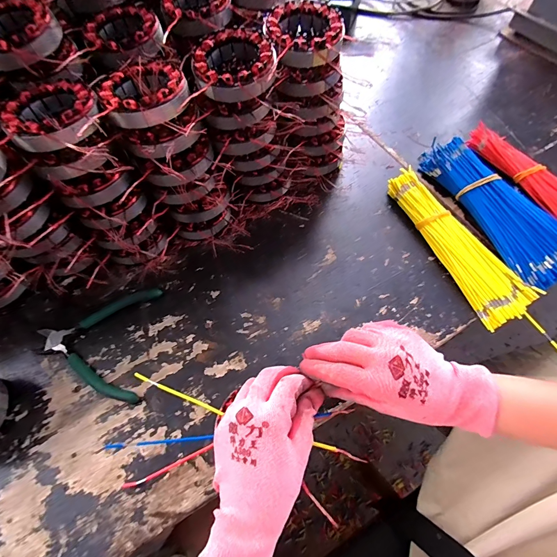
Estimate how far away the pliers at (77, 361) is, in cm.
37.5
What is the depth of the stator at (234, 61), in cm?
33.8
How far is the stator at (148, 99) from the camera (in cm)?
32.1
